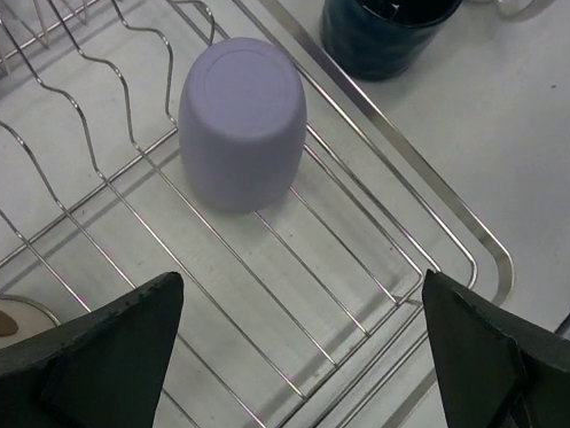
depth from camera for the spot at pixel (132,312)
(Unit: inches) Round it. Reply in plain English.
5in or so.
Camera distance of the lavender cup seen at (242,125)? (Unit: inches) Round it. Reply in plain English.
The depth is 8in.
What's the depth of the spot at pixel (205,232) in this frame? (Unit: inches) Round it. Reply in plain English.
13in from the camera.
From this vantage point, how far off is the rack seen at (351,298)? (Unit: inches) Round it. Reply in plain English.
Looks like 13in.
